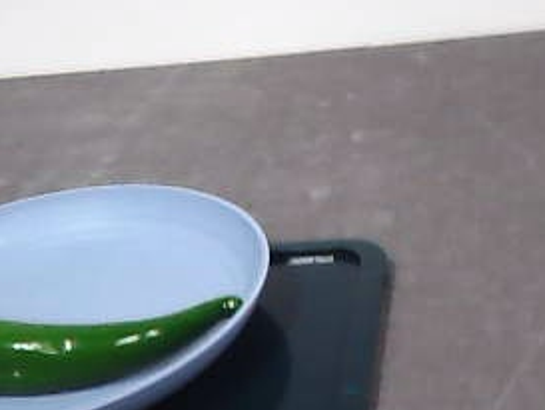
Input: How far away does the point at (98, 9) sit from the point where this was shot in millimeters?
Output: 771mm
Input: Any idea how far the point at (418, 195) is from the point at (276, 53) in millimeters?
Output: 308mm
Input: What's the distance from my viewpoint to the point at (60, 237) in millimeters?
Output: 466mm
Input: What's the depth to the point at (100, 45) in millimeters?
Output: 785mm
